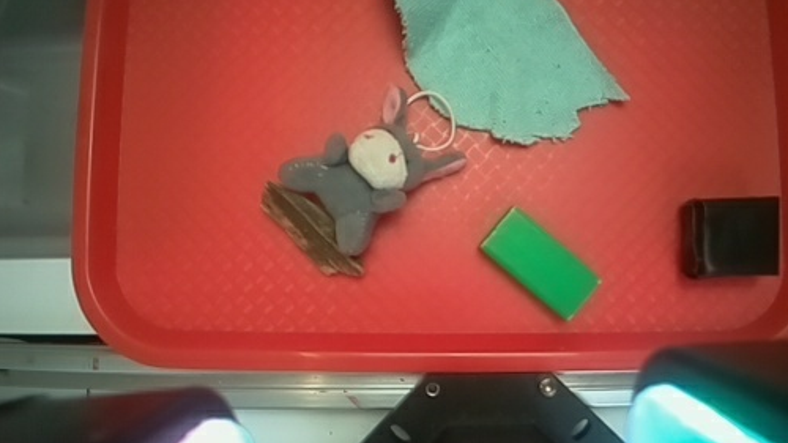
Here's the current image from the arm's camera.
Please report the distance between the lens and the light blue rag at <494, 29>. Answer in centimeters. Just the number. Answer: 28.6
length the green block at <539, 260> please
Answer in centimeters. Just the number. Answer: 6.1
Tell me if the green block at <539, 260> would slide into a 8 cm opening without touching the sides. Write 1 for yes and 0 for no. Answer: 1
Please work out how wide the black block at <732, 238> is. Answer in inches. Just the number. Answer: 2.0
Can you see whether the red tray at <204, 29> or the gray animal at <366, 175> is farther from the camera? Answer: red tray
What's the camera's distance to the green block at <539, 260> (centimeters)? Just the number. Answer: 26.9
